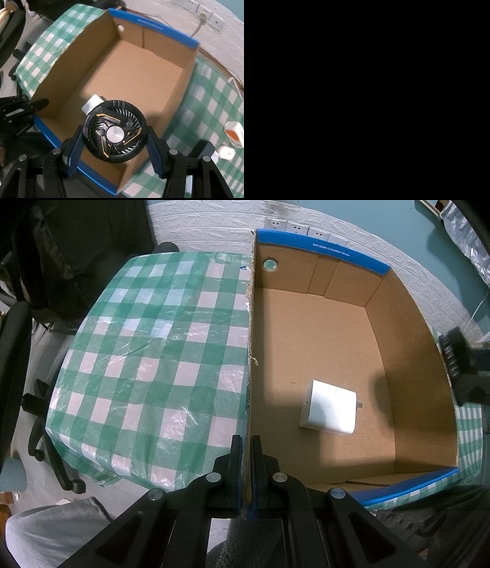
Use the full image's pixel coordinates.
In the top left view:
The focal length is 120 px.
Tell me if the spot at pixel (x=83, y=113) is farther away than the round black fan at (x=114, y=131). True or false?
True.
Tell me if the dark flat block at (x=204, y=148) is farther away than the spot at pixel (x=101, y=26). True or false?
False.
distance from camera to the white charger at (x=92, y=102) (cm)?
Somewhere near 26.5 cm.
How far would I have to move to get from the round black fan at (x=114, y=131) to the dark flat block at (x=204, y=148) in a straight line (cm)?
Roughly 23.8 cm in a straight line.
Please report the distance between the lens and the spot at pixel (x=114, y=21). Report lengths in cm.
Its depth is about 27.7 cm.
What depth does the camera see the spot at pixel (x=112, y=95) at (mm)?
I'd say 295 mm.
